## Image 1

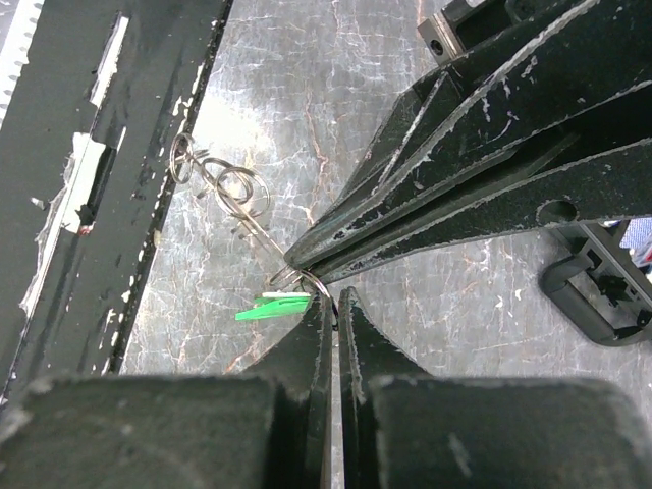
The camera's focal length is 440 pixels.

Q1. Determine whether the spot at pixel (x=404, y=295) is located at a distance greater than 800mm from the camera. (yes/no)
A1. No

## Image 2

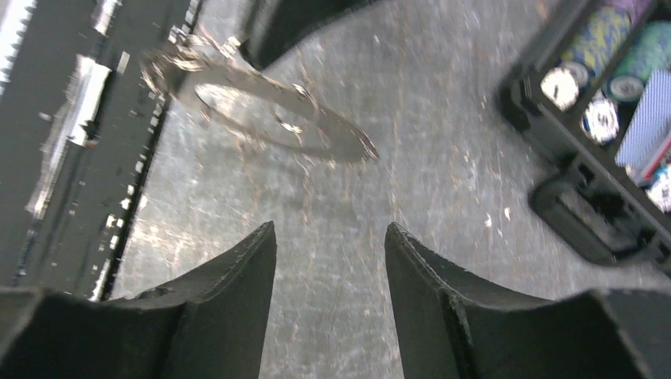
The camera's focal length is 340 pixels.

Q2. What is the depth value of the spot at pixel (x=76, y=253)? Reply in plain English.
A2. It's roughly 279mm from the lens.

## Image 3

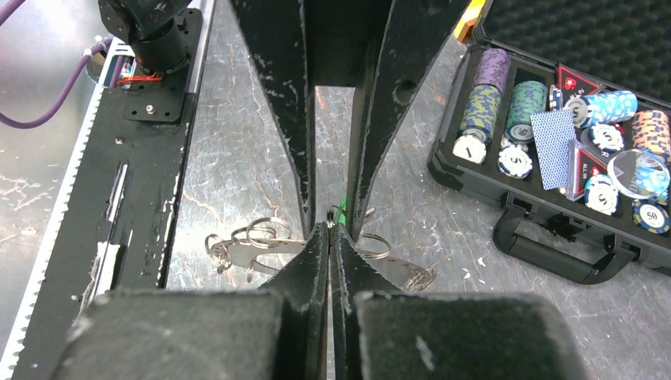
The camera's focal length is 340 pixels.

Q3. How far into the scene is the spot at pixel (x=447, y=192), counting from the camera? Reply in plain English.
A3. Looks like 426mm.

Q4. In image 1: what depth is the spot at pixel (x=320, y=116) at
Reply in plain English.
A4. Maybe 385mm.

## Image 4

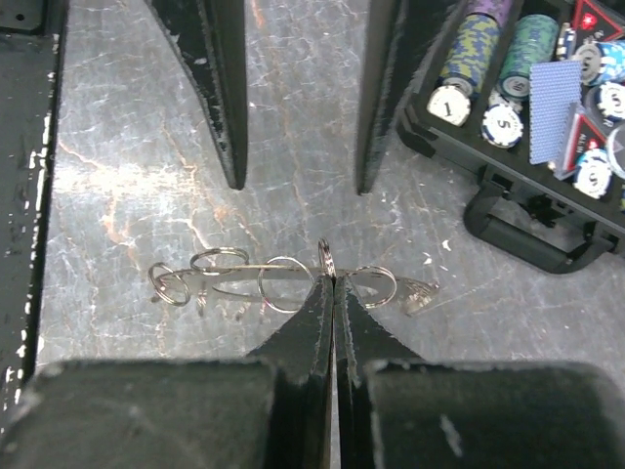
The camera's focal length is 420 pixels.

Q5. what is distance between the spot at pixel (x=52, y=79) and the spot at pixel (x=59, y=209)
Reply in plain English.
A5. Roughly 112mm.

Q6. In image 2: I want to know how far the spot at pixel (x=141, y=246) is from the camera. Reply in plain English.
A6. Depth: 290mm.

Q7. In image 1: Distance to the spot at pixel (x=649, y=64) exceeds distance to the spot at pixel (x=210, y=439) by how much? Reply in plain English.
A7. Something like 49mm.

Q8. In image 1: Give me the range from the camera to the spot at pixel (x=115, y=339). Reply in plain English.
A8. It's about 342mm away.

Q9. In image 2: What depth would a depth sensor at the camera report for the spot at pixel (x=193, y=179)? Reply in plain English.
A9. Roughly 299mm from the viewpoint.

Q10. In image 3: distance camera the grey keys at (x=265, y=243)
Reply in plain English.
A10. About 378mm from the camera.

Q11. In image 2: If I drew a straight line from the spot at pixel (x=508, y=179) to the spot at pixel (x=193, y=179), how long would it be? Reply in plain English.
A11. Around 315mm.

